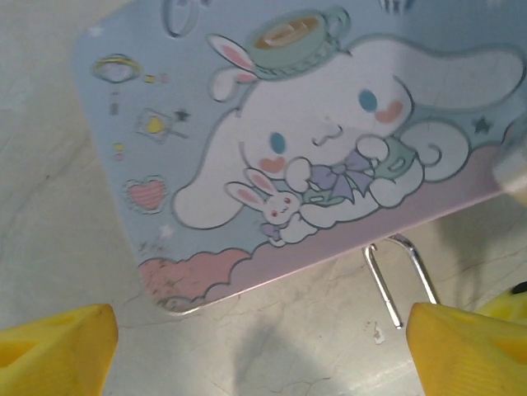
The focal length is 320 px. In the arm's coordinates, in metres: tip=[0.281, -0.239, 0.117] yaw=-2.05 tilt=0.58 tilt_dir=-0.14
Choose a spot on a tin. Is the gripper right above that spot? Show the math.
Tin: pixel (515, 171)
Where the gripper would land: (296, 274)
Gap right in the picture ≈ 0.060 m
Gap up in the picture ≈ 0.038 m
Picture right, in the arm's axes = (cos(yaw), sin(yaw)) = (cos(-2.05), sin(-2.05)) = (-0.461, -0.887)
Picture up, in the arm's axes = (-sin(yaw), cos(yaw)) = (0.887, -0.461)
Move = gap right × picture right + gap up × picture up = 0.060 × (-0.461, -0.887) + 0.038 × (0.887, -0.461) = (0.006, -0.071) m
New position = tip + move = (0.281, -0.239) + (0.006, -0.071) = (0.287, -0.310) m
Distance to move = √(0.006² + (-0.071)²) = 0.071 m
Lined up (within 0.02 m)? 0.071 ≥ 0.02, so no
